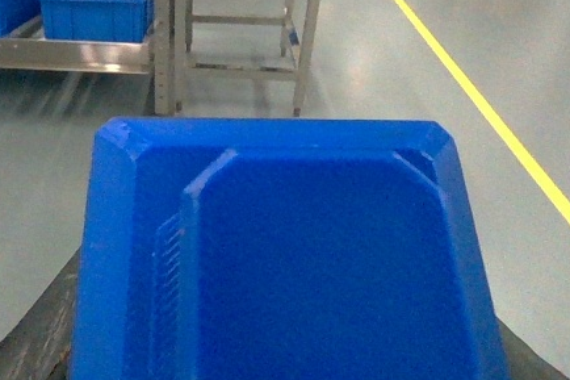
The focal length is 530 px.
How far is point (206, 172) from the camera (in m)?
0.06
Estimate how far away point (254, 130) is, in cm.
6.7
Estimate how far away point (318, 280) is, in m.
0.06
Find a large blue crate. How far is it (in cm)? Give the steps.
Location: (258, 251)
Edge pixels: (80, 267), (483, 267)
Span in pixels = 483 - 80 = 403 px
Actual span ~ 4.8 cm
Distance = focal length * actual span / span in pixels = 530 * 4.8 / 403 = 6.3 cm
